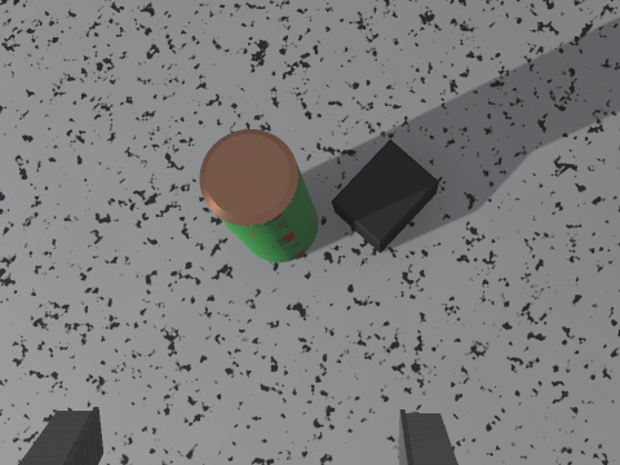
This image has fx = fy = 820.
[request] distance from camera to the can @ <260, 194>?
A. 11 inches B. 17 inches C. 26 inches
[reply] B.
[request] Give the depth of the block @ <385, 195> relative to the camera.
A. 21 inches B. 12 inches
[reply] A.
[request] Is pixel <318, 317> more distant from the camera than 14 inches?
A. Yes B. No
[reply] A.
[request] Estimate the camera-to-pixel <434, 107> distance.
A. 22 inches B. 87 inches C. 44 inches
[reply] A.
